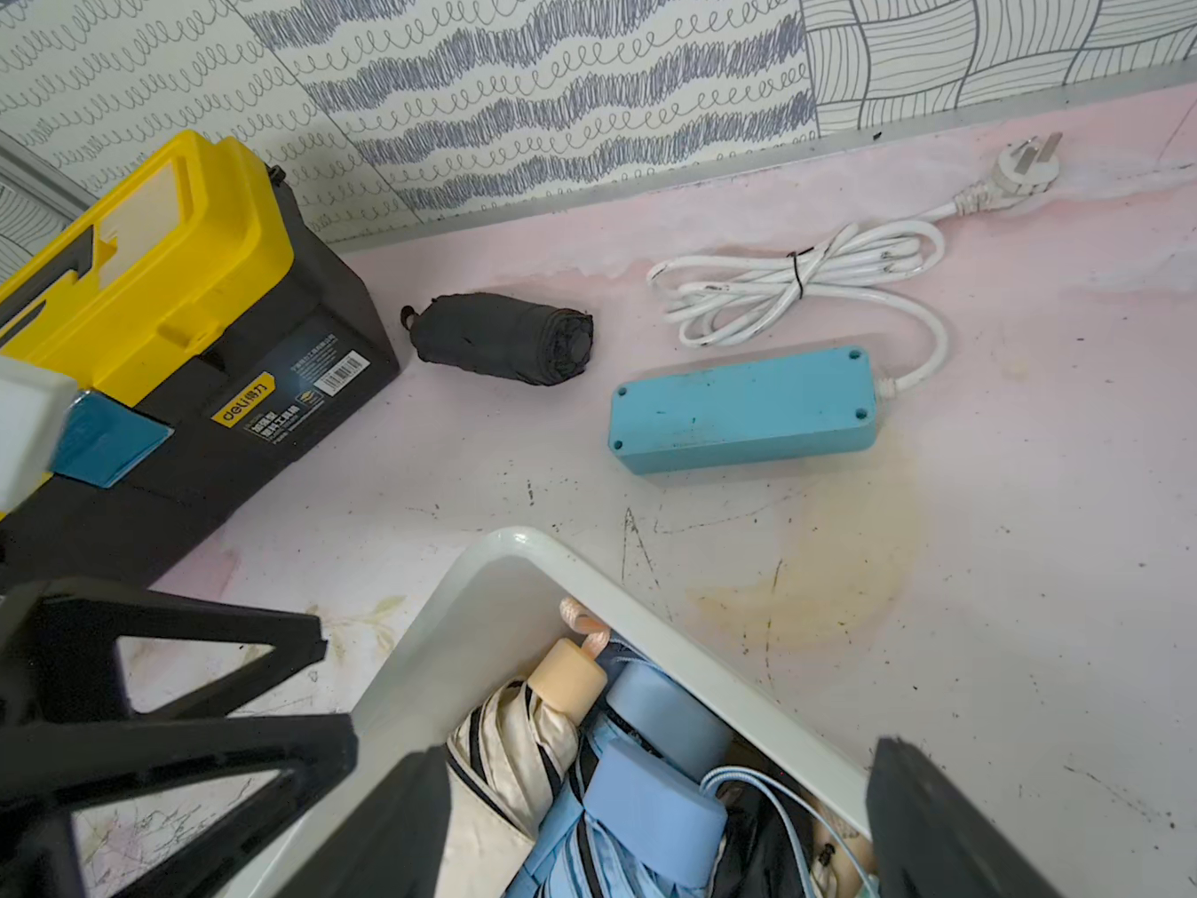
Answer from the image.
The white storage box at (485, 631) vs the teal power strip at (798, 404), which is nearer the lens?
The white storage box is nearer.

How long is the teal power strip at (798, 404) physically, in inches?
It's 6.3 inches long.

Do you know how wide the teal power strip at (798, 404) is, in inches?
Something like 2.2 inches.

